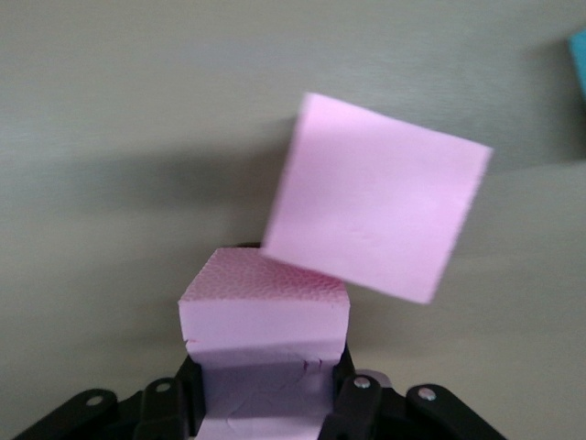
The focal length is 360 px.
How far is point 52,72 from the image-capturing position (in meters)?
0.171

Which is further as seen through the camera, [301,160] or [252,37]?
[252,37]

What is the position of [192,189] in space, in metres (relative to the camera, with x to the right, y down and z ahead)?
(-0.052, -0.016, 0.180)

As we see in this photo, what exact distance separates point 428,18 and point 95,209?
187 mm

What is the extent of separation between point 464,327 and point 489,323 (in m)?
0.013

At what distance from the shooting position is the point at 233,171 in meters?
0.177

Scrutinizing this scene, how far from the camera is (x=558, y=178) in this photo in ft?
0.558

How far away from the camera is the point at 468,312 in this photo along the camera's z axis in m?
0.187

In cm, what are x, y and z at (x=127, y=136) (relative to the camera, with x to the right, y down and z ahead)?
(-8.4, -4.3, 17.6)

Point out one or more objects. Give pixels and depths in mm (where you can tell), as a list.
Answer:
- pink block (265,308): 117 mm
- loose light blue block (580,60)

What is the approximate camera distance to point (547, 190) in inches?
6.75

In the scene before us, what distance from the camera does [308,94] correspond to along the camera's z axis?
0.167 meters

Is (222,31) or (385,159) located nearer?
(385,159)

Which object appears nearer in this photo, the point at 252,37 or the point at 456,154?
the point at 456,154

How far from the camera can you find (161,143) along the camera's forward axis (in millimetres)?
176

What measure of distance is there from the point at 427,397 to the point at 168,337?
147 millimetres

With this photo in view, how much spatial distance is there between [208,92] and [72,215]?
98 mm

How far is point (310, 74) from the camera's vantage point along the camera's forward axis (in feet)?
0.543
